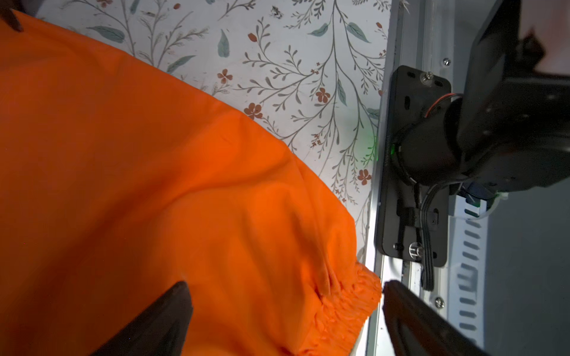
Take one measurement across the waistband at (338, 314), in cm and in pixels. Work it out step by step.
Actual span ≈ 3.4 cm
Edge pixels: (322, 305), (361, 328)
Span in pixels = √((361 - 322)² + (328 - 305)²) = 45 px
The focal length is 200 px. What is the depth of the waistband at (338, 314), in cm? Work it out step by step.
Distance = focal length · actual span / span in pixels = 200 · 3.4 / 45 = 15.1 cm
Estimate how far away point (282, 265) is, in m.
0.160
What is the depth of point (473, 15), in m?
0.271
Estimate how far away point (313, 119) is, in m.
0.210
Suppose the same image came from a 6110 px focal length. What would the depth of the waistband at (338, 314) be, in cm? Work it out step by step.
Distance = focal length · actual span / span in pixels = 6110 · 3.4 / 45 = 461.6 cm
